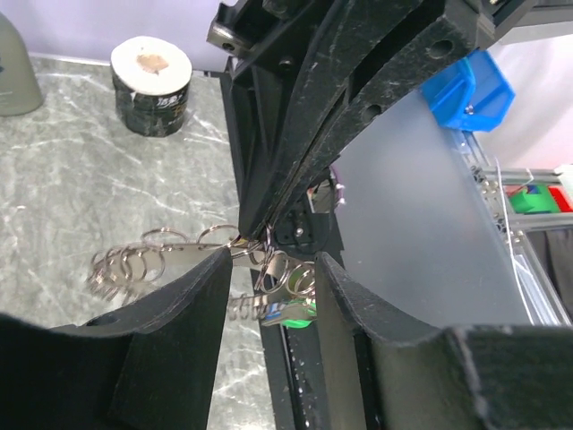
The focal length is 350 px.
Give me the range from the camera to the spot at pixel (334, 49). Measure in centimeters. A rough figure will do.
12

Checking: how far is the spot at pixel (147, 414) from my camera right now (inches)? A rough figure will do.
3

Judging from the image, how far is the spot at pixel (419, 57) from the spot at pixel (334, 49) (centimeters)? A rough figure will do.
3

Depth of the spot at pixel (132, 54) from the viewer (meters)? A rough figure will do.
0.46

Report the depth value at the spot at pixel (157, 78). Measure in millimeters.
457

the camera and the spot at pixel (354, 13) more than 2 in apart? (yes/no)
Yes.

